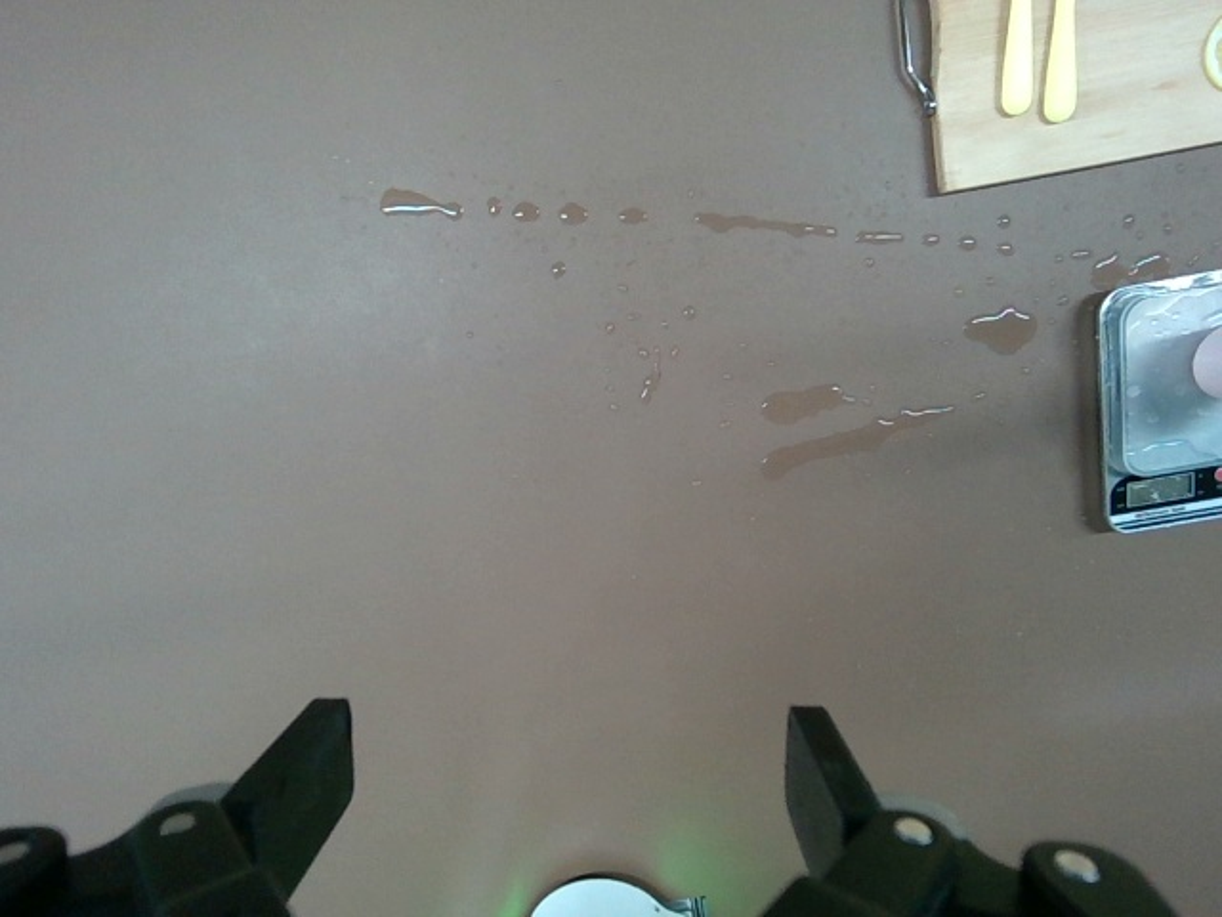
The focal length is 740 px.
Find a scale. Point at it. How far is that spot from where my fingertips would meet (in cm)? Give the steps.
Where the fingertips would meet: at (570, 746), depth ~ 16.4 cm
Scale: at (1159, 329), depth ~ 55.8 cm
Forward = object depth - fingertip depth = 55.8 - 16.4 = 39.4 cm
Right of the fingertips ~ 42.3 cm
Down from the fingertips ~ -16.7 cm
Total distance = sqrt(forward**2 + right**2 + down**2) = sqrt(39.4**2 + 42.3**2 + (-16.7)**2) = 60.2 cm
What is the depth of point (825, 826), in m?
0.12
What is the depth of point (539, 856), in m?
0.71
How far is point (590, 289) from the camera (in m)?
0.59
